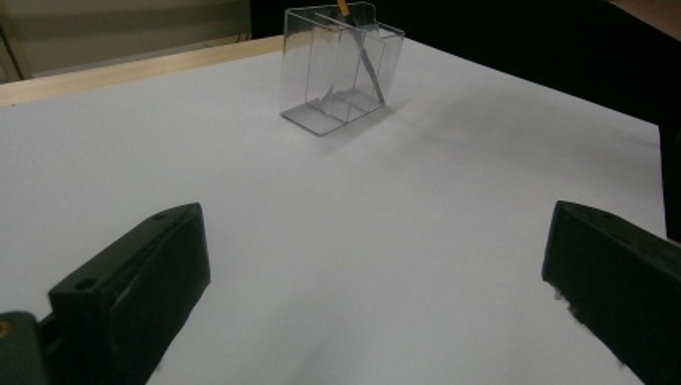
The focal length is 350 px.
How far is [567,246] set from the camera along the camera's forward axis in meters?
0.074

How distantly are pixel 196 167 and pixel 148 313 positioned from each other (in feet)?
0.748

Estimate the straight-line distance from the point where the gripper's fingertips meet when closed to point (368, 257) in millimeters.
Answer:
124

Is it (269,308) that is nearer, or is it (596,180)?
(269,308)

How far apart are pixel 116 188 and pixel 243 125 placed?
126mm

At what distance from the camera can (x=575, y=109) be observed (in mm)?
519

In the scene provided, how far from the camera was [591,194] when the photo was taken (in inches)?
13.40

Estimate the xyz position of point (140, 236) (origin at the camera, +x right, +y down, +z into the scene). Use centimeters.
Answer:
(-3.9, 0.9, 6.8)

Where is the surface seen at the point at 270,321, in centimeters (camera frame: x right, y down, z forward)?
(-3.8, 6.9, 18.5)

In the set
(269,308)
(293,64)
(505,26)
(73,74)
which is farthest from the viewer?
(505,26)

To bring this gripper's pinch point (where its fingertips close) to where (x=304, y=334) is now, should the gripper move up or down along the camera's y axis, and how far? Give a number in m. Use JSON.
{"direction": "down", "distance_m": 0.067}

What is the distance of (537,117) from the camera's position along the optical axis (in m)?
0.469

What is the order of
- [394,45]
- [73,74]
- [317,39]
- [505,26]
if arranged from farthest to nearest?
[505,26] → [73,74] → [394,45] → [317,39]

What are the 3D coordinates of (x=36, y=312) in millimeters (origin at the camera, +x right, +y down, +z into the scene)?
(-148, 58, 168)

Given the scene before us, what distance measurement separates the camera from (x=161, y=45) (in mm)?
1507

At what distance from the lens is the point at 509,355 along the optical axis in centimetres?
19.3

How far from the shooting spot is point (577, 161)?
1.285 ft

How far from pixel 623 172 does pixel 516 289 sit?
0.268 metres

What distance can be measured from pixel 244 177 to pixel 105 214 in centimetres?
9.6

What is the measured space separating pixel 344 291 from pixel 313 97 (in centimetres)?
19.0

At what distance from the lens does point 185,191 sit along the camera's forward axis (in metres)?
0.250

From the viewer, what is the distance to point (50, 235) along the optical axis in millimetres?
203

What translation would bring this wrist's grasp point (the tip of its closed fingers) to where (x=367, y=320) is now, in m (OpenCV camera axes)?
(0.005, 0.064, 0.082)

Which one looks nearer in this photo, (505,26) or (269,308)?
(269,308)

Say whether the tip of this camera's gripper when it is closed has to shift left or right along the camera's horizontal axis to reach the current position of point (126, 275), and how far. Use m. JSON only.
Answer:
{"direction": "left", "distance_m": 0.046}

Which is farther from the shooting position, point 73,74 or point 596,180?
point 73,74

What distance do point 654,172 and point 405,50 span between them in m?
0.401
